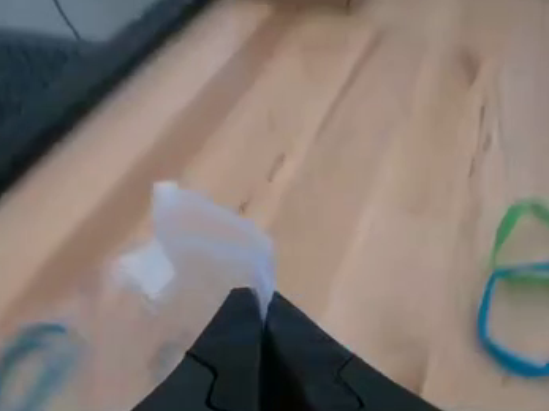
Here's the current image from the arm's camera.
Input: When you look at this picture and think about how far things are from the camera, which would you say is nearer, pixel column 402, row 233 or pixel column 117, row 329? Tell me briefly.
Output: Closer: pixel column 117, row 329
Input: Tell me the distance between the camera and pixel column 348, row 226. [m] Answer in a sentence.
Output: It's 0.26 m away.
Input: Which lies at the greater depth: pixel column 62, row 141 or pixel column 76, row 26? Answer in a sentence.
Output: Pixel column 76, row 26 is further away.
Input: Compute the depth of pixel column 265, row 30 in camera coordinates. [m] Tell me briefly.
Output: Approximately 0.41 m.
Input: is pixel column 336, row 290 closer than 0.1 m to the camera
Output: No.
